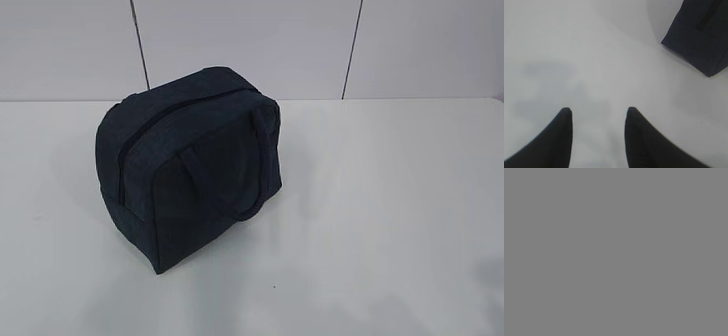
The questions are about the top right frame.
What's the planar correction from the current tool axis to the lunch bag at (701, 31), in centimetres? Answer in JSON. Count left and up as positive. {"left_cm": -18.0, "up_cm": 0.2}
